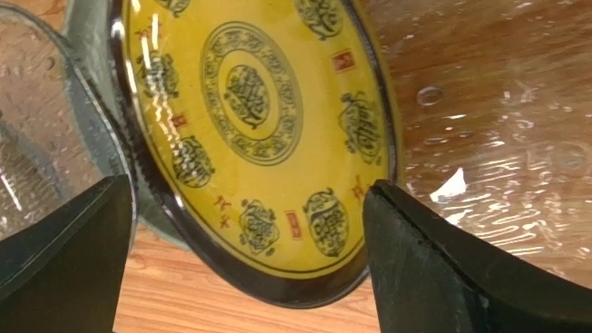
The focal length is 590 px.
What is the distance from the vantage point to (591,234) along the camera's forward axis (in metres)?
0.192

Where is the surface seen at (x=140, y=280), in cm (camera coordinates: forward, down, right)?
(33.5, 6.5, -9.0)

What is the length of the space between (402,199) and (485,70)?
82mm

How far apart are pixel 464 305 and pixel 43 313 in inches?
2.38

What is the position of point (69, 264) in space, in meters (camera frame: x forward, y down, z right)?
(0.098, 0.017, -0.039)

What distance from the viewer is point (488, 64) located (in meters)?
0.187

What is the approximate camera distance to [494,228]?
0.208 meters

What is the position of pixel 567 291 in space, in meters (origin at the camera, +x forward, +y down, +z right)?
(0.081, 0.016, 0.035)

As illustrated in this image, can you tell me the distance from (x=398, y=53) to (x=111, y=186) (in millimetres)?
113

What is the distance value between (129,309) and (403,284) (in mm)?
277

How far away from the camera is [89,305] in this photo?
0.110 m

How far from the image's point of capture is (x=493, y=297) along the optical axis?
7.7 cm

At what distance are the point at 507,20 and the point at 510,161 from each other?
46 mm

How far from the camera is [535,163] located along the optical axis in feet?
0.629

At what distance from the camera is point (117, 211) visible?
0.436 ft

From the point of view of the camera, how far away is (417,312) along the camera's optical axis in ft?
0.339

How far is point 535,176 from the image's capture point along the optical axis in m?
0.193
